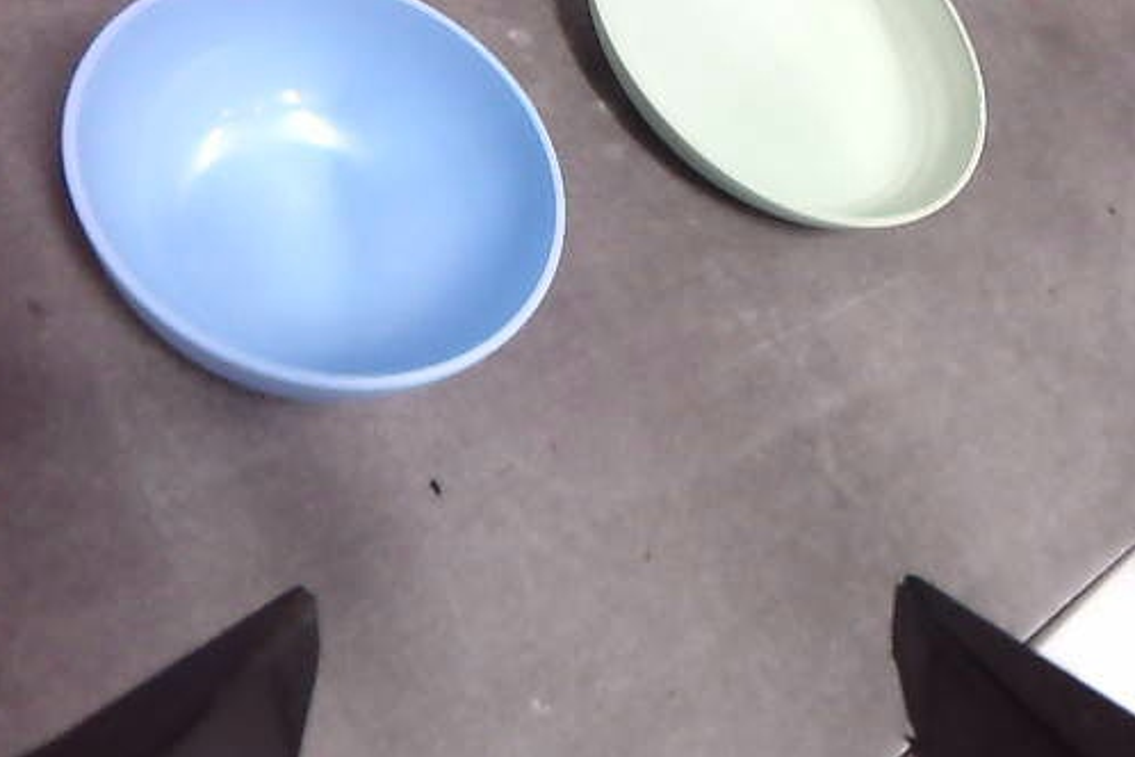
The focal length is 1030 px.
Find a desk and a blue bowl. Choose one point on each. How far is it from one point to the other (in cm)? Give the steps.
Desk: at (616, 477), depth ≈ 35.2 cm
Blue bowl: at (313, 174), depth ≈ 33.9 cm
Difference across the image ≈ 14.1 cm
Depth difference = 35.2 − 33.9 = 1.3 cm
Total distance = √(difference across the image² + depth difference²) = √(14.1² + 1.3²) = 14.2 cm
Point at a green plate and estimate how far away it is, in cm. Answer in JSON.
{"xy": [785, 23], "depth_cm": 47.7}
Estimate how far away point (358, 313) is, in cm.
32.5
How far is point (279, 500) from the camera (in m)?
0.302
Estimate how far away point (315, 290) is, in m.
0.325
